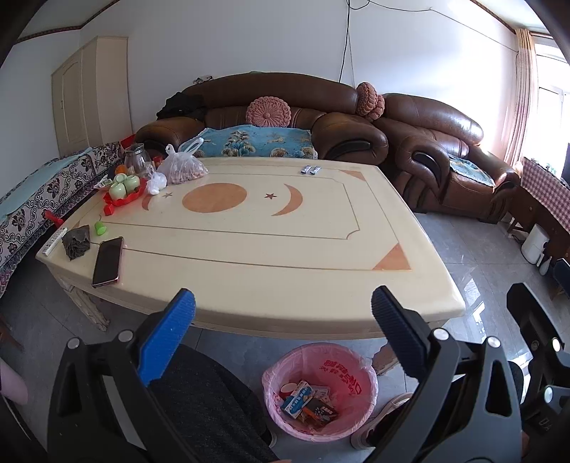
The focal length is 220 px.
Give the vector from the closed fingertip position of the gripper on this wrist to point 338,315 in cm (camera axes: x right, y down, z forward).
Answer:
(9.1, 11.3, 21.8)

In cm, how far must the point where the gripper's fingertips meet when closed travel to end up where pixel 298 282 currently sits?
28.5

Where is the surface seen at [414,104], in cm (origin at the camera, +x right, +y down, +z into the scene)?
(121.0, -116.5, 154.5)

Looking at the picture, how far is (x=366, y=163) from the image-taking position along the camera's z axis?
1.308m

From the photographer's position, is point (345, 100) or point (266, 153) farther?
point (345, 100)

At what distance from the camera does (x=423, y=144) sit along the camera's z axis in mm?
1190

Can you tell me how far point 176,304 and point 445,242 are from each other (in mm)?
1640

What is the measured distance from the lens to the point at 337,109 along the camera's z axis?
1.654m

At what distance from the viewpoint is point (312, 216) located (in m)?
0.591

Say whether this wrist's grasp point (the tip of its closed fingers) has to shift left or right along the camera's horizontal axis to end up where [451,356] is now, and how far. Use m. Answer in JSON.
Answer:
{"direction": "right", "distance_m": 0.060}

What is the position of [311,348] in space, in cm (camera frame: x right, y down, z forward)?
(6.4, 29.4, 48.2)

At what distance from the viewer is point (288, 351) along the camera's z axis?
724 millimetres

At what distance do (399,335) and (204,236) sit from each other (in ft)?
1.620

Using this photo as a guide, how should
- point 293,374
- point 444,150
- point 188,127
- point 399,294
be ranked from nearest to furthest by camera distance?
1. point 399,294
2. point 293,374
3. point 444,150
4. point 188,127

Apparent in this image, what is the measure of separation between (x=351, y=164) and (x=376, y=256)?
0.613 m

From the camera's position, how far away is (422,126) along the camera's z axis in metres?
1.608

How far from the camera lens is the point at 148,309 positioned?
14.21 inches

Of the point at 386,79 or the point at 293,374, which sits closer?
the point at 293,374

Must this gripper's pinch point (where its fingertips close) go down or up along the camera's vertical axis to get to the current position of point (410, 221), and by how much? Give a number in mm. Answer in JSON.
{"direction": "up", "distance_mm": 59}

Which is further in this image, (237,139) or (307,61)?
(307,61)

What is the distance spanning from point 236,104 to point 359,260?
6.000 feet

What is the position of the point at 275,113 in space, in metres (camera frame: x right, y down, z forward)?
(-0.078, -0.926, 1.586)

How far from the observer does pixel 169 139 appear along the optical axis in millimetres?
1351

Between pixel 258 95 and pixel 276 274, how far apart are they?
175.6 cm

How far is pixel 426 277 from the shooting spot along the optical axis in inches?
16.11

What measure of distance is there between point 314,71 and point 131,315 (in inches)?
92.01

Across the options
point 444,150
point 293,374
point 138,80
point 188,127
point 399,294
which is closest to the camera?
point 399,294
